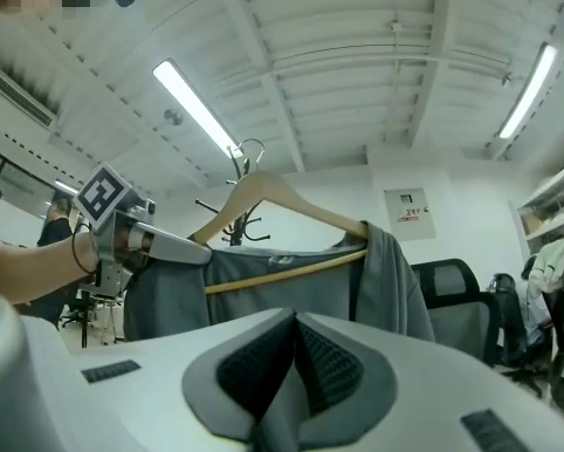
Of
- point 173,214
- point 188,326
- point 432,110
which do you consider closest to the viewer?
point 188,326

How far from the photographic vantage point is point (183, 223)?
9.134 feet

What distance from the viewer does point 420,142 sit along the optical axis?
1657 millimetres

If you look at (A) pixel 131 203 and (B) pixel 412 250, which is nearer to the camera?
(A) pixel 131 203

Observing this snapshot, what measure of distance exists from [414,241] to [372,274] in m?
1.675

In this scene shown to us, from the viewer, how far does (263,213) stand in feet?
7.647

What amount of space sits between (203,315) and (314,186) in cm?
218.5

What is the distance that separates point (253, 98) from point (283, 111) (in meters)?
0.377

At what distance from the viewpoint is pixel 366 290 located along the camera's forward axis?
0.729 ft

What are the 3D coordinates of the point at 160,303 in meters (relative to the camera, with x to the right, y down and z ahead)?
(-0.147, 0.094, 0.183)

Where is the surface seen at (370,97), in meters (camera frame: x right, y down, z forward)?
(0.867, -1.290, 1.416)

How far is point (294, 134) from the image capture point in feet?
6.066

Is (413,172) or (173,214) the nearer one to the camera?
(413,172)

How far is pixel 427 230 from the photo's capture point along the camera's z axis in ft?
4.682

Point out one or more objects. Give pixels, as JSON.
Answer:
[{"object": "garment", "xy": [384, 279]}, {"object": "hanger", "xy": [290, 194]}]

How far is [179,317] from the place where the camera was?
0.184 meters

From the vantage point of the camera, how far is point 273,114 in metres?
1.733

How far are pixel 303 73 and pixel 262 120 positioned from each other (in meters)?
0.690
